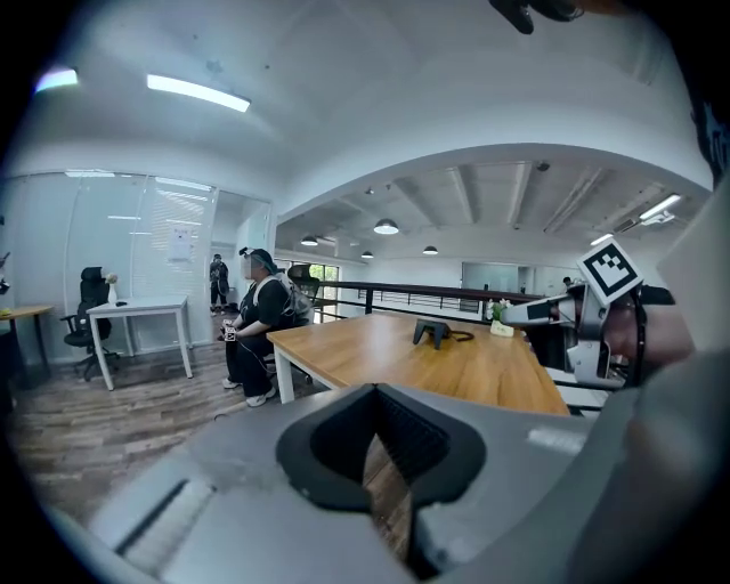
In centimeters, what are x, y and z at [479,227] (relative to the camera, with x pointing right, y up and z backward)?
(363.0, 225.5, -492.4)

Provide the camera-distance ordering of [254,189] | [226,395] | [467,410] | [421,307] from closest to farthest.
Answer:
[467,410]
[226,395]
[254,189]
[421,307]

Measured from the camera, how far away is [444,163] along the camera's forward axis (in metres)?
1.278

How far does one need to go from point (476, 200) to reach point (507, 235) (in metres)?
1.729

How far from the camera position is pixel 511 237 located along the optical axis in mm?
4377

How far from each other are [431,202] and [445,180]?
101.3cm

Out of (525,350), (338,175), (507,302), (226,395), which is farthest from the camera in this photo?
(338,175)

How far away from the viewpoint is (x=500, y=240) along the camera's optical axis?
15.086 ft

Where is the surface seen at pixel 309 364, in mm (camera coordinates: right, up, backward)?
(-177, -204, -472)

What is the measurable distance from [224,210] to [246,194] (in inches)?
18.41

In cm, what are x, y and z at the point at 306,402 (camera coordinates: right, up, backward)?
(-3.3, -5.5, -7.7)

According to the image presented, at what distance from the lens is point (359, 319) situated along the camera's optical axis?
3.492 ft

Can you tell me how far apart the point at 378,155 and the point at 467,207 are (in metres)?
3.794

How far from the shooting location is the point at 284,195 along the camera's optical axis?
2.779 meters

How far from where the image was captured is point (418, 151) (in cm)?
128.5

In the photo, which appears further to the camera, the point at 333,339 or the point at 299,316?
the point at 299,316

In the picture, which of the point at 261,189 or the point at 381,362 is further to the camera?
the point at 261,189

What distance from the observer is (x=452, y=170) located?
117.58 inches

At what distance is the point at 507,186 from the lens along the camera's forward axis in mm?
2971

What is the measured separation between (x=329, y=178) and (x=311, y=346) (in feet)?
7.564

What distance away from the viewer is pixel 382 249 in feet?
20.449

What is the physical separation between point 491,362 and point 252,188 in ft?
11.978
